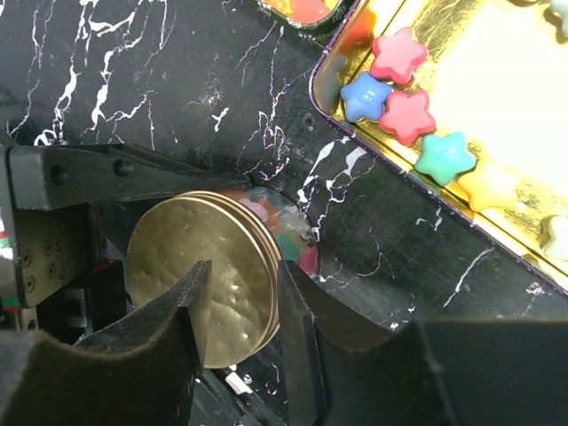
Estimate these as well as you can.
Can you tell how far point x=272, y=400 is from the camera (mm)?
248 mm.
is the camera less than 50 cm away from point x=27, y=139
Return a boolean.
True
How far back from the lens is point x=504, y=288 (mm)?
187 mm.
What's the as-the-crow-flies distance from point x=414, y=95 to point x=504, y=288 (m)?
0.099 m.
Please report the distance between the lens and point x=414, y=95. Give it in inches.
6.7 in.
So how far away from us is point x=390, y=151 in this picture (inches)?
7.6 in.
